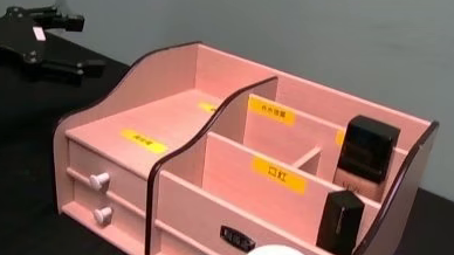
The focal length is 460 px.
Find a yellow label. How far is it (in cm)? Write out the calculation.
Location: (279, 174)
Edge pixels: (253, 161), (306, 188)
Apparent size = sqrt((306 - 253)^2 + (188 - 161)^2) = 59 px
Physical size ≈ 5.0 cm
Depth = focal length * physical size / apparent size = 460 * 5.0 / 59 = 39.0 cm
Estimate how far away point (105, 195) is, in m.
0.402
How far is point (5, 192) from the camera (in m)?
0.441
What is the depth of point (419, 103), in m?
0.564
